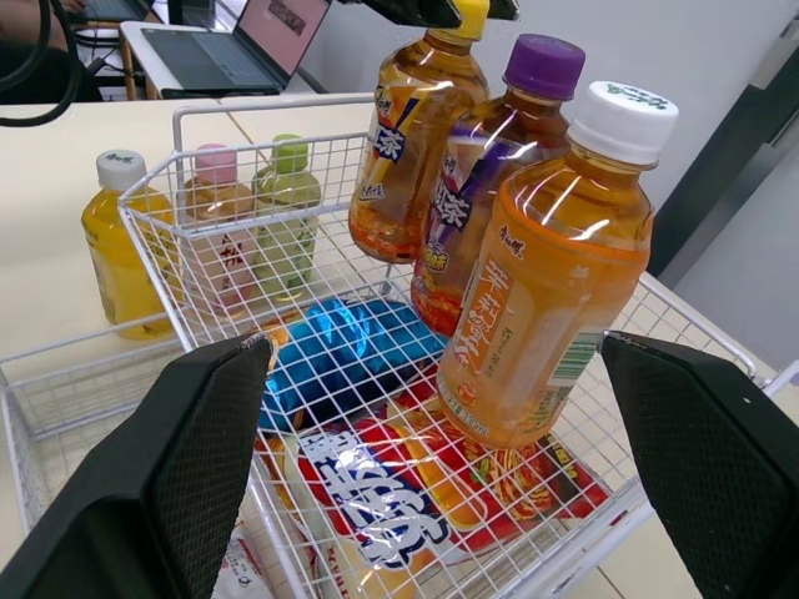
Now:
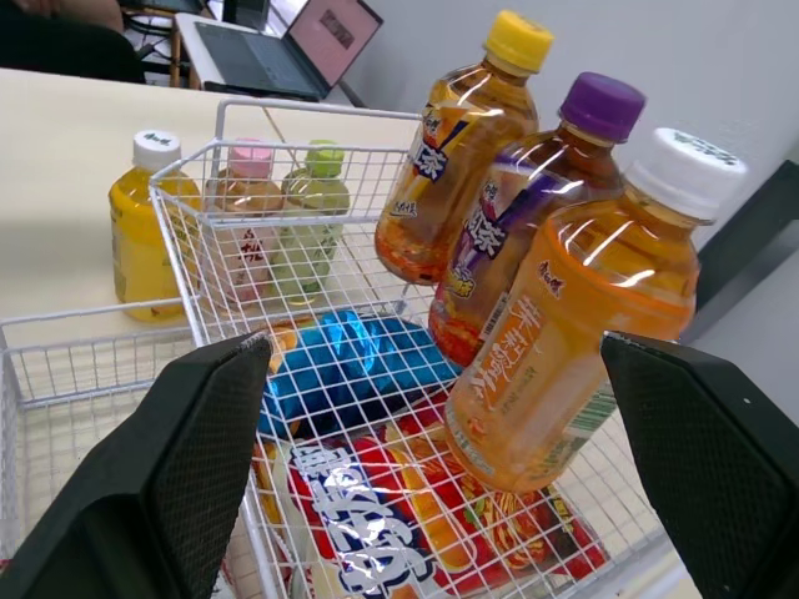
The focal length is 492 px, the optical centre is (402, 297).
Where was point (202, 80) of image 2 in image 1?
[159, 88]
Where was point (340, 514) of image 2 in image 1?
[352, 493]
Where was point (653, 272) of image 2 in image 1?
[607, 222]
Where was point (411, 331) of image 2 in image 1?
[396, 310]
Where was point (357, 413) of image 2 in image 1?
[354, 396]
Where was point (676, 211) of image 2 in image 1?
[617, 160]
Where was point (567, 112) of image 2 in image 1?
[511, 78]
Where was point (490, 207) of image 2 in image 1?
[451, 180]
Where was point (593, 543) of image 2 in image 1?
[594, 482]
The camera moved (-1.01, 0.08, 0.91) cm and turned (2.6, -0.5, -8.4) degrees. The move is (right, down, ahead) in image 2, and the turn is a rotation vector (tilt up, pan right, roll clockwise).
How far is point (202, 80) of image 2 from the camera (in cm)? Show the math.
In image 1: (159, 88)
Lens distortion: small
Corrected for the turn = (159, 88) rotated by (-2.6, 0.5, 8.4) degrees = (200, 83)
Disparity in y = 83 − 80 = 3 px, too small to triangulate
Depth by eye ≈ 106.8 cm
